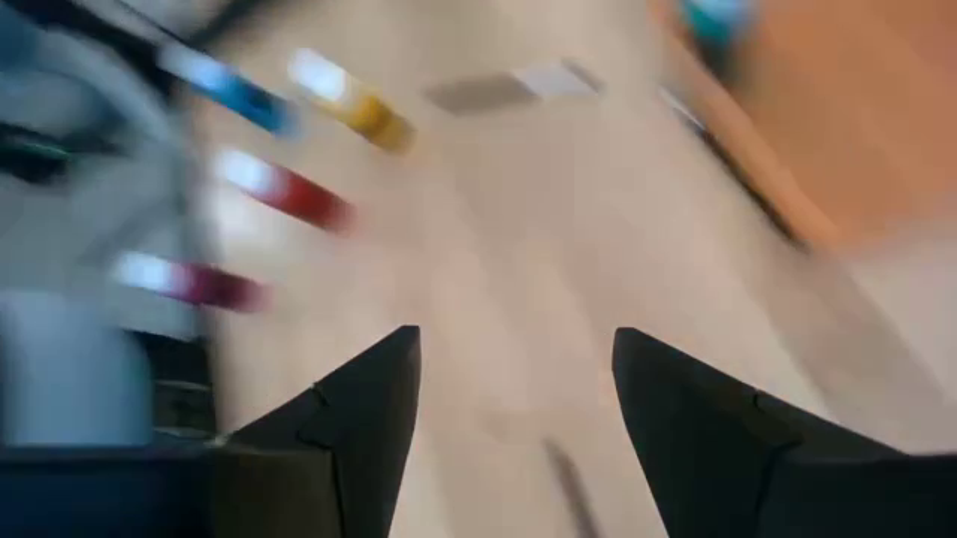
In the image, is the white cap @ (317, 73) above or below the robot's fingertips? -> In the image, the white cap @ (317, 73) is above the robot's fingertips.
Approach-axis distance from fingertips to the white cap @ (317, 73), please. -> Close to 28 centimeters.
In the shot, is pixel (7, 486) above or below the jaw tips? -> In the shot, pixel (7, 486) is below the jaw tips.
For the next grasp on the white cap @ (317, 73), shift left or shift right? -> Left.
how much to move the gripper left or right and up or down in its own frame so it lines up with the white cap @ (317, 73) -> Go 12 centimeters left and 6 centimeters up.
